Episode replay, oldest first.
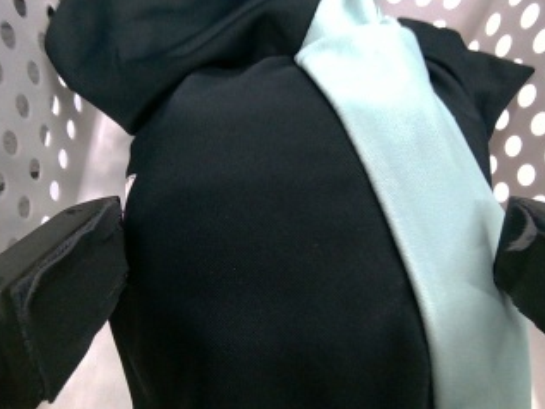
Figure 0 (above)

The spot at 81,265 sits 7.2 cm from the camera.
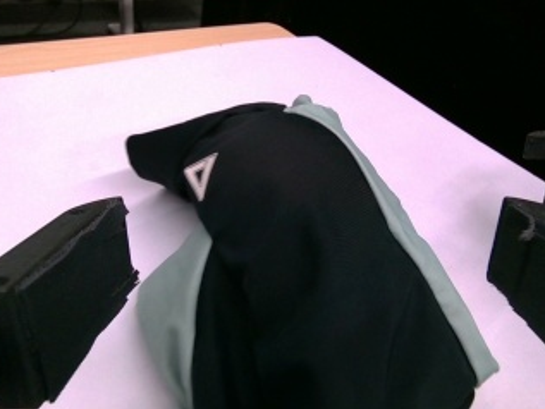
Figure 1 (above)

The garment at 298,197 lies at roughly 16.4 cm from the camera.
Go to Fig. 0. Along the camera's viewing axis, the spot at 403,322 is 7.5 cm out.
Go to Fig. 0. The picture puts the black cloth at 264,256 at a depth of 8.1 cm.
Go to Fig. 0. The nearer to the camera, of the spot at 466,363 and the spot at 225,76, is the spot at 466,363.
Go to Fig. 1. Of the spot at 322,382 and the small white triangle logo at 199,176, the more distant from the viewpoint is the small white triangle logo at 199,176.
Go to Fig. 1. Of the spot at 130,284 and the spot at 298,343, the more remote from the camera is the spot at 298,343.
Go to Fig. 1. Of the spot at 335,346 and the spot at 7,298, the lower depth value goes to the spot at 7,298.
